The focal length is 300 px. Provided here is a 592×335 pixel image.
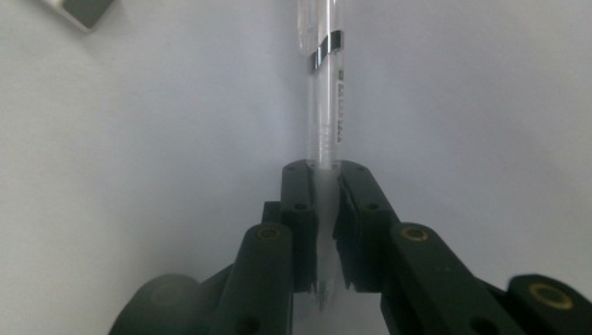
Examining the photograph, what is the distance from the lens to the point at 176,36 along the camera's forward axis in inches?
4.82

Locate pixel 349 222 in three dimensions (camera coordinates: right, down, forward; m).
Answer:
(0.014, 0.015, 0.081)

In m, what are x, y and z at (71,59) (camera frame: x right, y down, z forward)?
(-0.089, -0.043, 0.120)

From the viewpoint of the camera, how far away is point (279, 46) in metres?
0.123

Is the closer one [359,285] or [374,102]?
[359,285]

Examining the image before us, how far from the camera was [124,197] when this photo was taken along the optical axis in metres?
0.117

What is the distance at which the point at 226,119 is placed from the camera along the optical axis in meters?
0.121

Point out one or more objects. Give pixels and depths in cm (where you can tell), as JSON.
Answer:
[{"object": "pen", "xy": [326, 90], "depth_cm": 9.4}, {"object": "eraser", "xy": [77, 9]}]

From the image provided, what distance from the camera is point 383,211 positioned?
0.074 metres

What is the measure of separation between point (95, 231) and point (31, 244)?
24 millimetres

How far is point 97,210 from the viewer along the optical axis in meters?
0.116

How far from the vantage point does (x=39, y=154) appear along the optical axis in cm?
11.7

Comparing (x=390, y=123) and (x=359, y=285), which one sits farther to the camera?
(x=390, y=123)

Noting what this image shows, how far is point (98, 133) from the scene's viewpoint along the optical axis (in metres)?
0.118

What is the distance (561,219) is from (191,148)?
0.152 m

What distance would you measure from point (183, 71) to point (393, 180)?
0.310 ft
